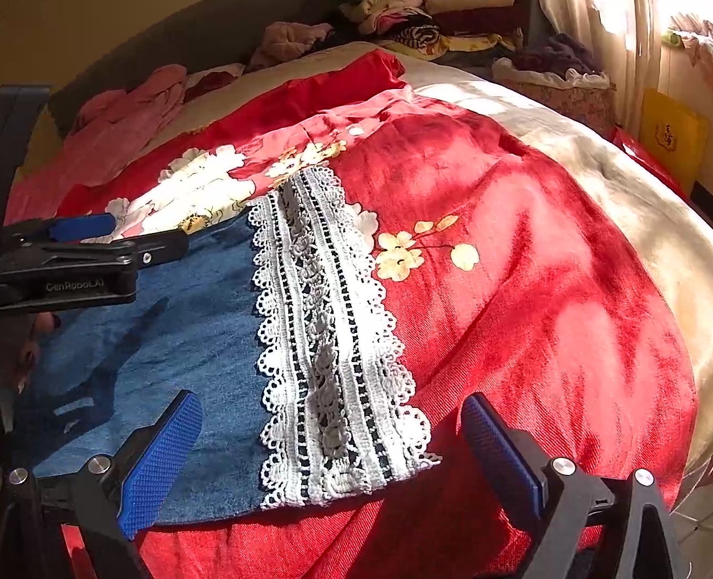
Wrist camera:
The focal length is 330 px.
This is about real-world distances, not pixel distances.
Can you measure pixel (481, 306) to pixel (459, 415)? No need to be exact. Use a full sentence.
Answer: The direct distance between pixel (481, 306) and pixel (459, 415) works out to 6 cm.
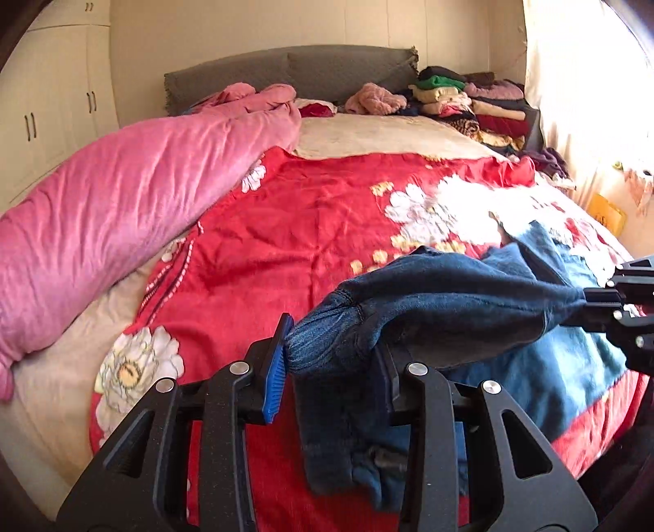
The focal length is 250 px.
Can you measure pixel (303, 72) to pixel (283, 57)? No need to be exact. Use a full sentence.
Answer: The direct distance between pixel (303, 72) and pixel (283, 57) works out to 23 cm.
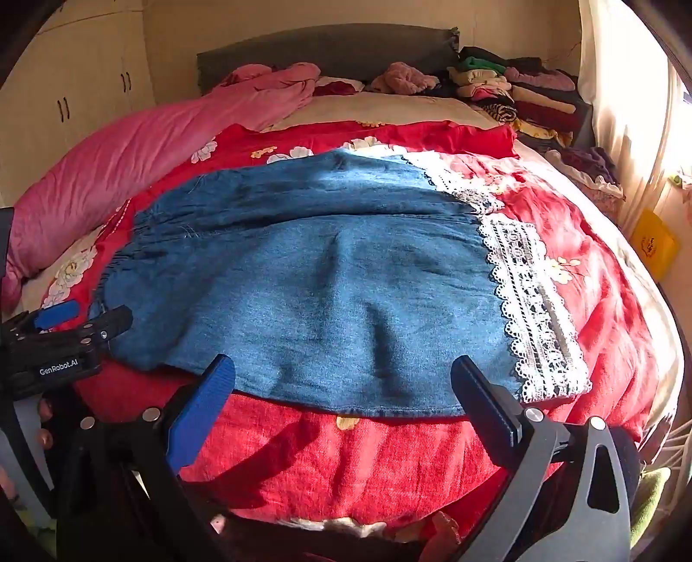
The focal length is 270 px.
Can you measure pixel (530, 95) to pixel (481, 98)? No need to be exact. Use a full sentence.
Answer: The direct distance between pixel (530, 95) and pixel (481, 98) works out to 36 cm.
